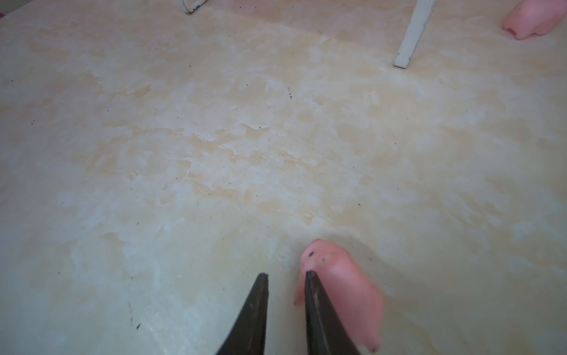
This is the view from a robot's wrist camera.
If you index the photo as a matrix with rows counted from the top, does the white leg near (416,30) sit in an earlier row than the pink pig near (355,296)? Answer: yes
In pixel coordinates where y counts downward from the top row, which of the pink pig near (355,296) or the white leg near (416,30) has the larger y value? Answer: the pink pig
